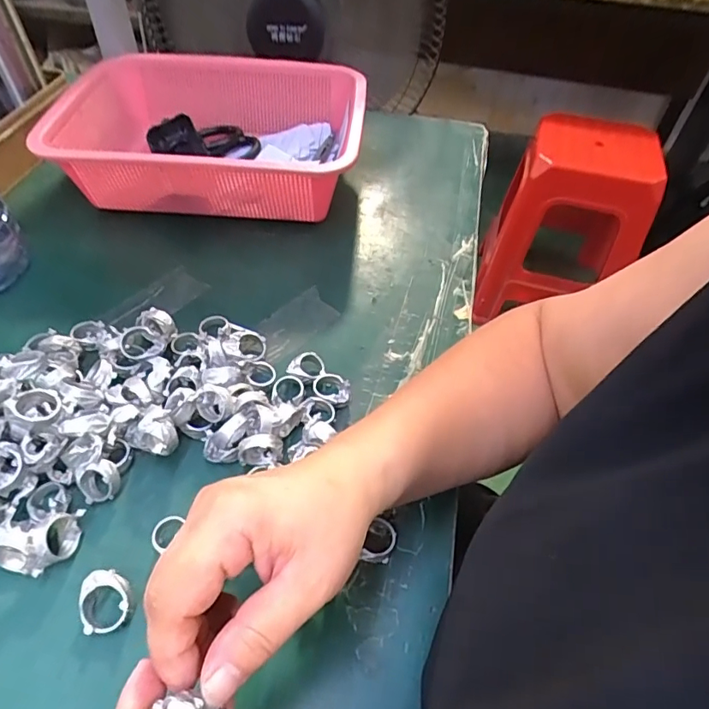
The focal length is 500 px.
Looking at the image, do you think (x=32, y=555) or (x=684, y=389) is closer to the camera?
(x=684, y=389)

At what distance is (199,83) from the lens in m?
0.580

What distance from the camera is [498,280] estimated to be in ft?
4.657

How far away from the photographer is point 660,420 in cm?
18.1

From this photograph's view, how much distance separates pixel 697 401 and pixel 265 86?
0.559 meters

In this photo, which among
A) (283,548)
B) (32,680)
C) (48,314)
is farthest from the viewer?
(48,314)

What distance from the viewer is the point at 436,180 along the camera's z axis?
1.903ft

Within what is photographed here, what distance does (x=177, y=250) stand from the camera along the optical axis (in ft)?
1.582

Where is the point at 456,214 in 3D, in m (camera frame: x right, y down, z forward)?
(0.110, -0.150, 0.538)

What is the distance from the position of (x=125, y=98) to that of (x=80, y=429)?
420 millimetres

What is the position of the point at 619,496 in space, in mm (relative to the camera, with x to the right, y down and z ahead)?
(95, 51, 179)

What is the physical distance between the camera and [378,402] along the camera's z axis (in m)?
0.385

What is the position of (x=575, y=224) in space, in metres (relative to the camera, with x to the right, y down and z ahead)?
(0.623, -0.365, 1.412)

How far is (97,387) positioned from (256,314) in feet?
0.454

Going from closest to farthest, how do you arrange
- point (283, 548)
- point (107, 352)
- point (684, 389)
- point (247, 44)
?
1. point (684, 389)
2. point (283, 548)
3. point (107, 352)
4. point (247, 44)

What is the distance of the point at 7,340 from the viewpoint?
0.420 metres

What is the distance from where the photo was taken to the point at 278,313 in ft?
1.434

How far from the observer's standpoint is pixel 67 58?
1.634 m

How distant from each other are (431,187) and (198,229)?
0.264m

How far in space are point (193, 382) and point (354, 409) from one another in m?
0.120

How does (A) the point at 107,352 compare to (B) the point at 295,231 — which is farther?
(B) the point at 295,231

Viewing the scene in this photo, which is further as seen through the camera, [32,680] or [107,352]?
[107,352]

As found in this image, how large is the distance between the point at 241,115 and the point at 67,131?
20.1cm
